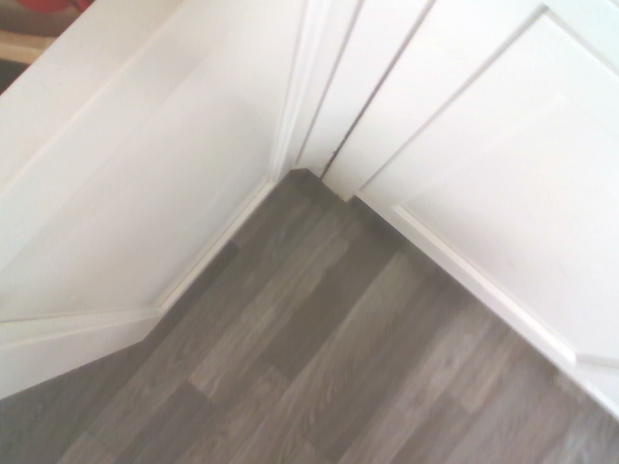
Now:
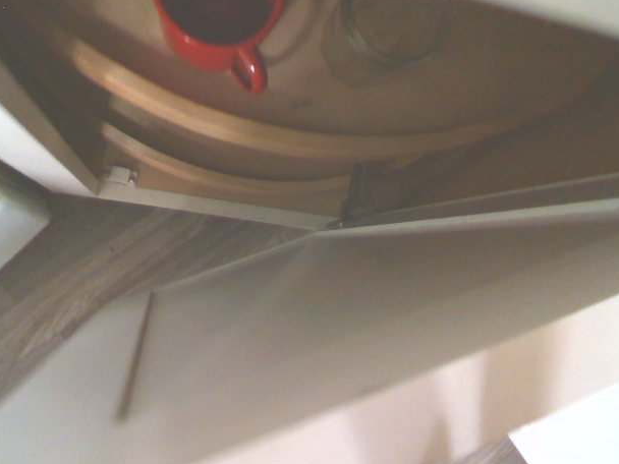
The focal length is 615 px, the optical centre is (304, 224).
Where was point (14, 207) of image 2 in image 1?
out of view
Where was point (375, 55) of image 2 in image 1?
out of view
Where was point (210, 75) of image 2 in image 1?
[59, 12]
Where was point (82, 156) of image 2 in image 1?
hidden
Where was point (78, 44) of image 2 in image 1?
out of view
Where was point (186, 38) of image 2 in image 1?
out of view
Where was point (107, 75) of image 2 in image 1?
out of view
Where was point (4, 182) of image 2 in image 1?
out of view
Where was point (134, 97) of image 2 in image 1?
out of view
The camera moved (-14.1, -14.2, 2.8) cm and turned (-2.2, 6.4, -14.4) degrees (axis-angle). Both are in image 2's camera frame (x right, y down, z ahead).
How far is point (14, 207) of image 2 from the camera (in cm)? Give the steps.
Same point in image 1: out of view, so can't triangulate
Depth ≈ 62.2 cm
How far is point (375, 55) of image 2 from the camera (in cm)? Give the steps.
Same point in image 1: out of view, so can't triangulate
Depth ≈ 46.0 cm
